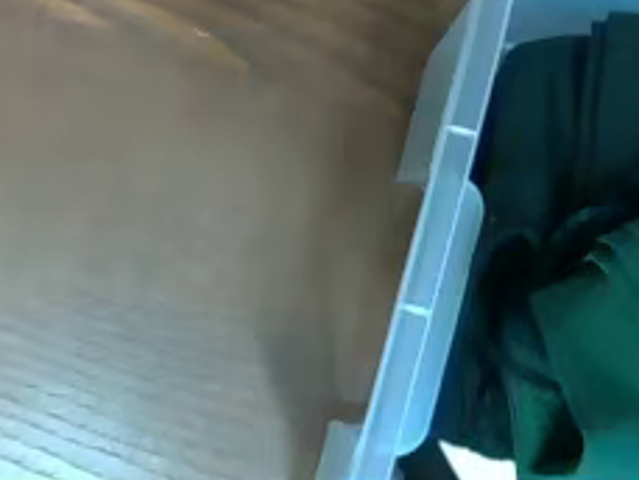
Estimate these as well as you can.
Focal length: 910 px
The camera's distance to the spot at pixel (135, 79) comes out to 366 mm.
Along the camera's viewing axis, the spot at pixel (294, 361) is 376 mm out.
The camera sees the spot at pixel (168, 79) at a depth of 368 mm.
The spot at pixel (548, 422) and the spot at pixel (79, 428) sit about 181 mm from each other.
